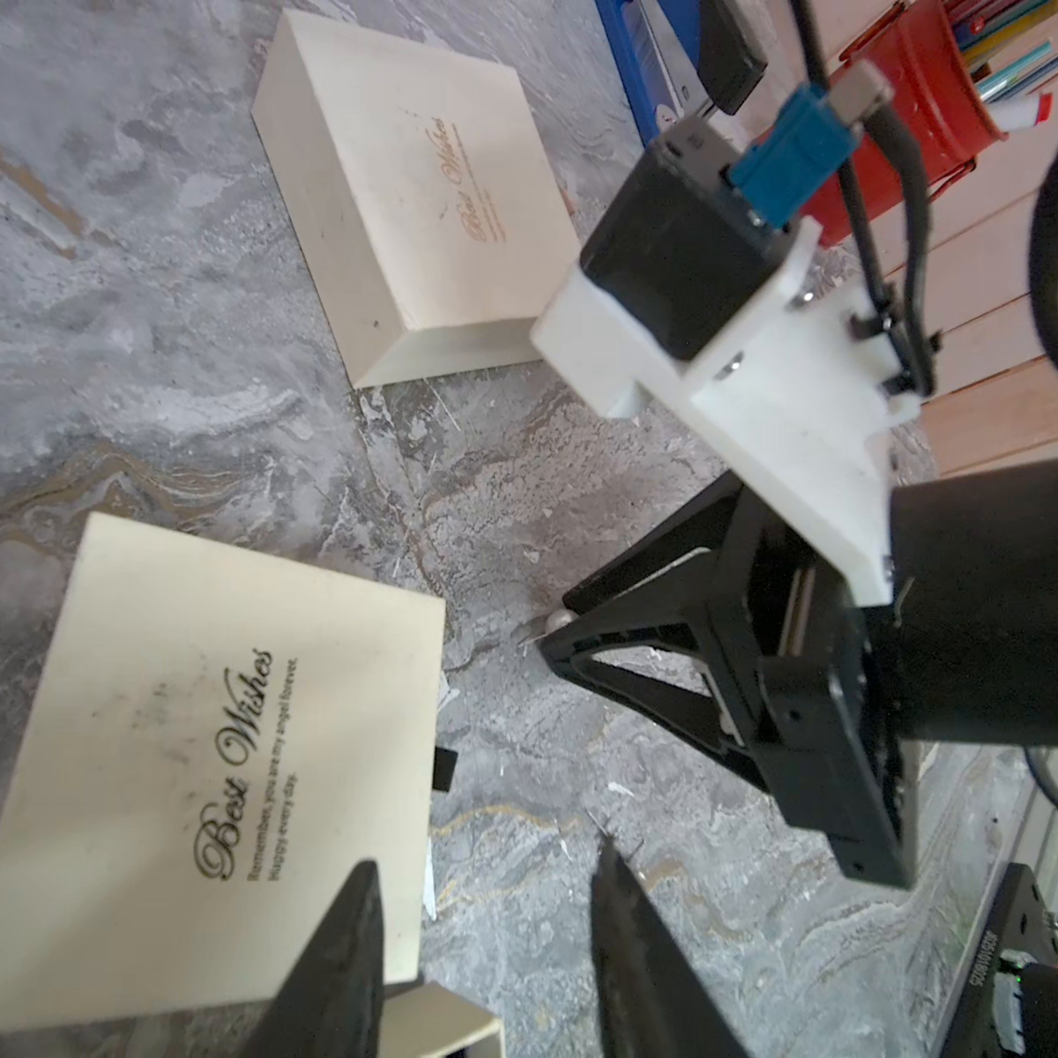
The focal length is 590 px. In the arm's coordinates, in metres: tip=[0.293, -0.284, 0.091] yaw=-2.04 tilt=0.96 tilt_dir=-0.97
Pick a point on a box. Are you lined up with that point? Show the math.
Box: pixel (394, 126)
Where the gripper would land if it went straight down: (380, 848)
Error right in the image ≈ -0.009 m (as if seen from straight overhead; perspective puts the point's pixel right of the landing spot)
Error up in the image ≈ 0.184 m
Image right, in the arm's axes = (cos(yaw), sin(yaw)) = (cos(-2.04), sin(-2.04)) = (-0.452, -0.892)
Image up, in the arm's axes = (-sin(yaw), cos(yaw)) = (0.892, -0.452)
Move = error right · image right + error up · image up = -0.009 · (-0.452, -0.892) + 0.184 · (0.892, -0.452) = (0.168, -0.075) m
New position = tip + move = (0.293, -0.284) + (0.168, -0.075) = (0.461, -0.359) m
Distance to move = √(0.168² + (-0.075)²) = 0.184 m
Lined up (within 0.02 m)? 0.184 ≥ 0.02, so no
